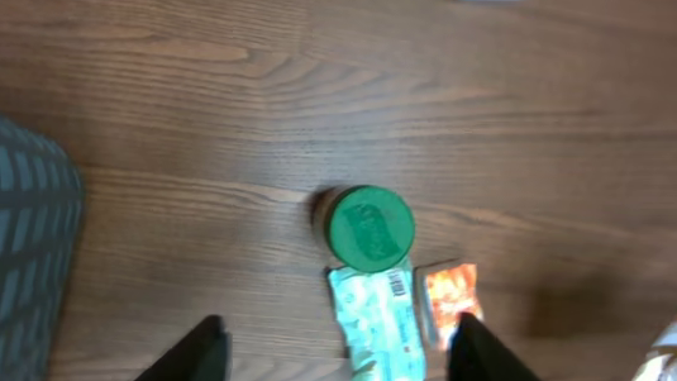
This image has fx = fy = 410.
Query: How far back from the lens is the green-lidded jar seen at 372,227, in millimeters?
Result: 311
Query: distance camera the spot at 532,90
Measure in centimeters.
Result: 43.3
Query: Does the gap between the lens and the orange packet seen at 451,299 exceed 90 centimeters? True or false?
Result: False.
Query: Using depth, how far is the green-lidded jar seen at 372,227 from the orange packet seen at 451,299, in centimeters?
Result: 13.0
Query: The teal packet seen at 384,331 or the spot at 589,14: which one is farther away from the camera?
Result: spot at 589,14
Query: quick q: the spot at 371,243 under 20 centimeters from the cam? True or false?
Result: False.
